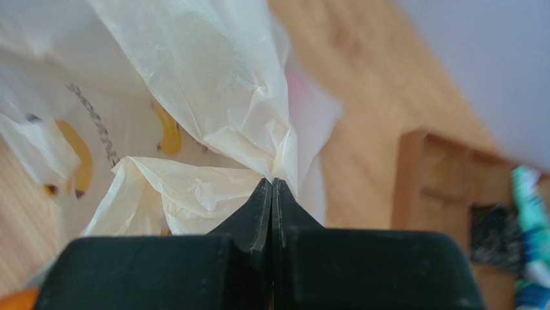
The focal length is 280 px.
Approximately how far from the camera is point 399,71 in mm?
475

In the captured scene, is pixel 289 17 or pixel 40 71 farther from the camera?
pixel 289 17

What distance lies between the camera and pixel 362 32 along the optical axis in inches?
18.63

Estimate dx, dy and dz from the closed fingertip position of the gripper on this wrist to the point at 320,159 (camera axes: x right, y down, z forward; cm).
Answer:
(7.0, -0.9, 24.9)

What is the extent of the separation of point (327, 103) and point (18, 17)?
0.394 metres

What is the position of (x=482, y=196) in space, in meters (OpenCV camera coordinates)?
(0.338, 0.069, 0.442)

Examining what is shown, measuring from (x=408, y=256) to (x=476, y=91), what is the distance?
0.578 meters

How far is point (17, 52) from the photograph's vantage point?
0.311 m

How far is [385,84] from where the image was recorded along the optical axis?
461 mm

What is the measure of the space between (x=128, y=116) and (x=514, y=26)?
54.9cm

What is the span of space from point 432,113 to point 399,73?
8.8 centimetres

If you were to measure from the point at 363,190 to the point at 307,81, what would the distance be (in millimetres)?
182

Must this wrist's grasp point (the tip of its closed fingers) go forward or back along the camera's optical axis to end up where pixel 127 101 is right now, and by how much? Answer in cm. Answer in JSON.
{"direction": "forward", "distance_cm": 19.1}

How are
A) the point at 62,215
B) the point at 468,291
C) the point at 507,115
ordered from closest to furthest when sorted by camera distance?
the point at 468,291 < the point at 62,215 < the point at 507,115

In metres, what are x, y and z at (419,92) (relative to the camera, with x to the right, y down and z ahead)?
(0.254, -0.104, 0.476)

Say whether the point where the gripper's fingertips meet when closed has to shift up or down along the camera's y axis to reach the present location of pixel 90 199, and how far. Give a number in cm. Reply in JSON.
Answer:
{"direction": "down", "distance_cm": 3.4}

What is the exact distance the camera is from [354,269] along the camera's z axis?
0.103ft

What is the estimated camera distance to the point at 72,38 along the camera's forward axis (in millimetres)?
319

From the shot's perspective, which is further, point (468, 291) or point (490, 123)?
point (490, 123)

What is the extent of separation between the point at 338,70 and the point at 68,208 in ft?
1.328

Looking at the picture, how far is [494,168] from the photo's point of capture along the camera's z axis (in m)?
0.453

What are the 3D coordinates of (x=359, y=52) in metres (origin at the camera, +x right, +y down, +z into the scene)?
(0.147, -0.167, 0.461)

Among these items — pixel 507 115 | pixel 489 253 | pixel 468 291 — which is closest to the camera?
pixel 468 291

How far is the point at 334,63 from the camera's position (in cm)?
44.3

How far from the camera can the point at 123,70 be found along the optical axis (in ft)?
1.077

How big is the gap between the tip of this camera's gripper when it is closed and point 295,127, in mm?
258

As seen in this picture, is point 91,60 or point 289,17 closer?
point 91,60
